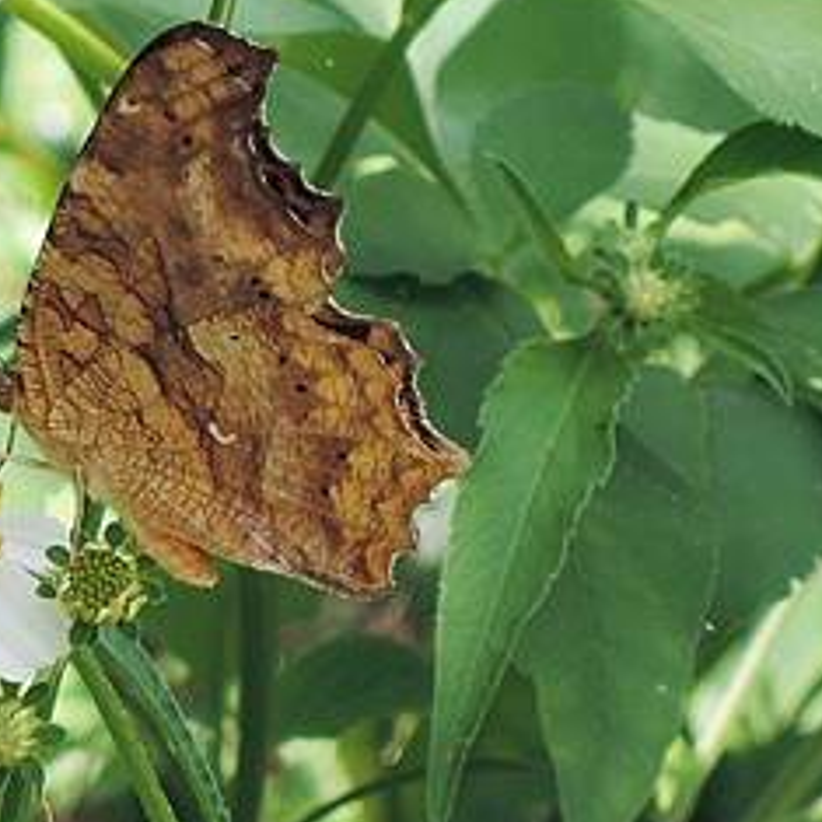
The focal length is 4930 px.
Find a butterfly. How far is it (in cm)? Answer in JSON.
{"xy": [218, 337], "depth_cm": 36.6}
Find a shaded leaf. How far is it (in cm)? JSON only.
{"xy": [627, 617], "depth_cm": 38.5}
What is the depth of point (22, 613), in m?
0.354
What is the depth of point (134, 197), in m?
0.360
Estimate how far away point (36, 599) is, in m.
0.354
